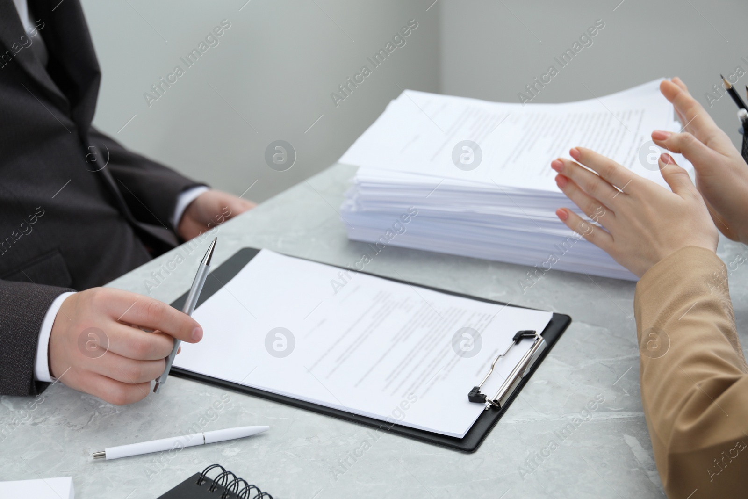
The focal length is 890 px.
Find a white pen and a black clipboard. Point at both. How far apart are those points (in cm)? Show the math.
White pen: at (179, 442), depth ≈ 66.5 cm
Black clipboard: at (412, 433), depth ≈ 65.9 cm
Gap in the image plane ≈ 17.4 cm
Depth gap = 66.5 − 65.9 = 0.6 cm
Total distance = √(gap in the image plane² + depth gap²) = √(17.4² + 0.6²) = 17.4 cm
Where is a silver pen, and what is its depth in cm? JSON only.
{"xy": [188, 309], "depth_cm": 72.4}
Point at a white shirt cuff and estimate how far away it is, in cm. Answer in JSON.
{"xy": [45, 340], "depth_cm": 74.1}
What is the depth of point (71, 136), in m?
1.001
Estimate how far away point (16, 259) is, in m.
0.920
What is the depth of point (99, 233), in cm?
101.9
